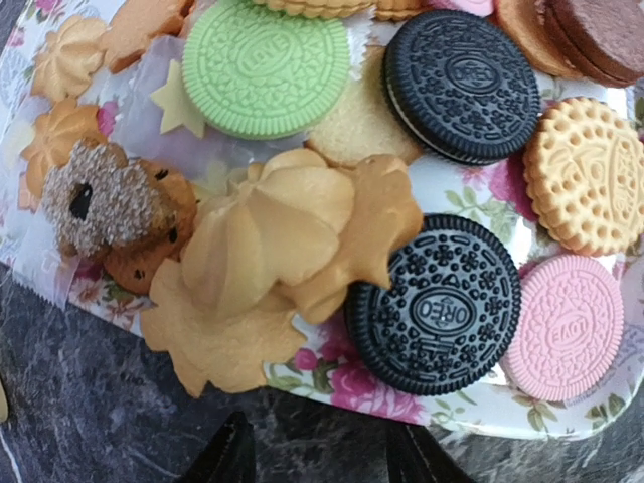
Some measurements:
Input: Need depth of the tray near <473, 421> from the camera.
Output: Around 7.3 cm
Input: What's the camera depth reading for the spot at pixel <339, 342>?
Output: Around 7.7 cm
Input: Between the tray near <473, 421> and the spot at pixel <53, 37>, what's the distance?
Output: Around 20.4 cm
